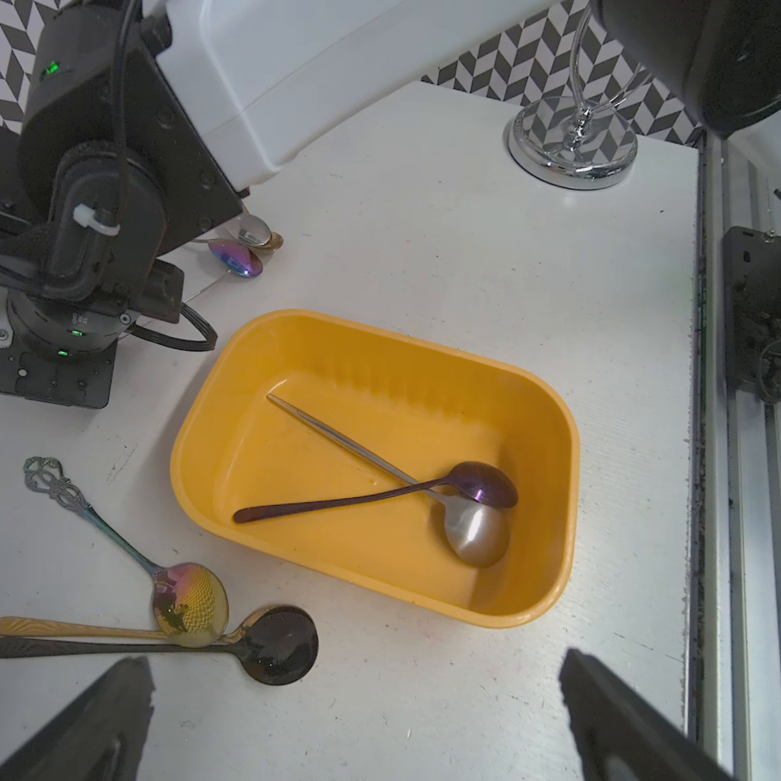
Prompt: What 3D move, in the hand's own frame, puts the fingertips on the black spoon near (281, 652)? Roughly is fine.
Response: left 3 centimetres; down 15 centimetres; forward 11 centimetres

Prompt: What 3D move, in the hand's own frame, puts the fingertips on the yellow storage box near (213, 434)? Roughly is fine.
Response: left 8 centimetres; down 6 centimetres; forward 21 centimetres

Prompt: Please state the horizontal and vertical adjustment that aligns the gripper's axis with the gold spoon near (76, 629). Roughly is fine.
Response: left 17 centimetres; down 15 centimetres

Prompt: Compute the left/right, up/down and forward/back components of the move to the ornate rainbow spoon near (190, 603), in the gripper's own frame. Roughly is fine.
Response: left 9 centimetres; down 13 centimetres; forward 13 centimetres

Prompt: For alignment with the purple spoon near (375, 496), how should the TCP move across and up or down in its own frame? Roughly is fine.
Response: right 3 centimetres; down 10 centimetres

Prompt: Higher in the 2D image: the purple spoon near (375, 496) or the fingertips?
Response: the purple spoon near (375, 496)

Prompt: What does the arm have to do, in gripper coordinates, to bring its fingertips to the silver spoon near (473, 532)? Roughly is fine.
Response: right 9 centimetres; down 11 centimetres; forward 17 centimetres

